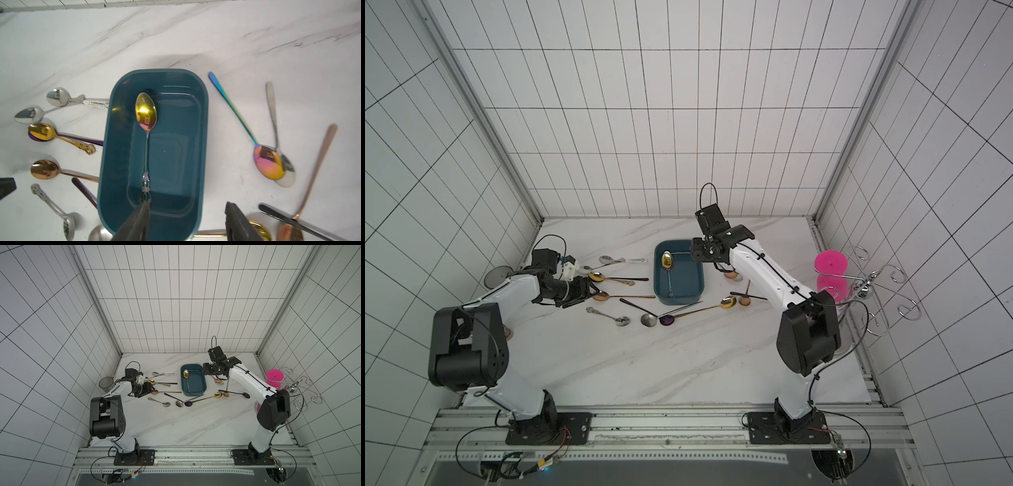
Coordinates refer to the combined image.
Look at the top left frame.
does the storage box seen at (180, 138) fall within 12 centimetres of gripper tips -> no
